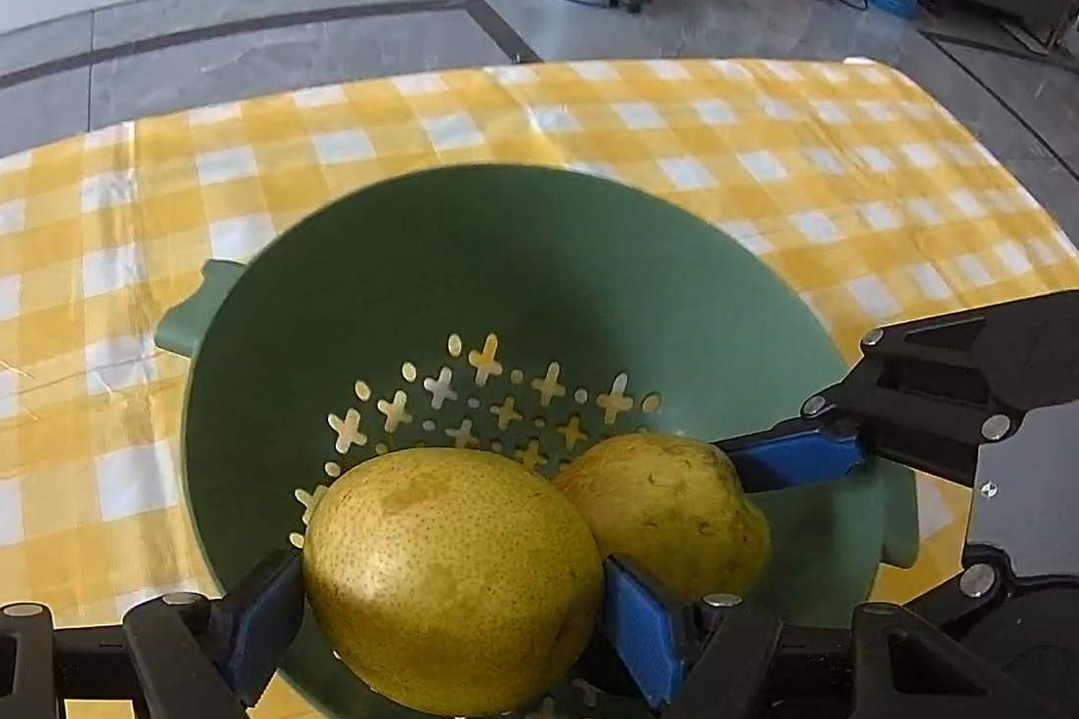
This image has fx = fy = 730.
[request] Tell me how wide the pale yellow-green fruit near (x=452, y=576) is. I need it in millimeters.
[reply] ~56 millimetres
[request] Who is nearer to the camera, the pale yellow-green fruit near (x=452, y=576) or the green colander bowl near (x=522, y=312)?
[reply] the pale yellow-green fruit
